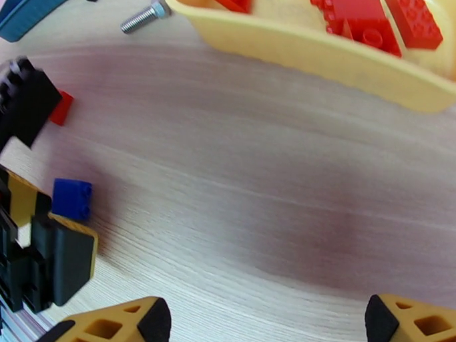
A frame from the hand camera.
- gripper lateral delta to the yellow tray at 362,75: Right 2.3 inches
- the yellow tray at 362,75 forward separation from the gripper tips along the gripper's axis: 4.3 inches
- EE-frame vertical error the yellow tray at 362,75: Up 2.6 inches
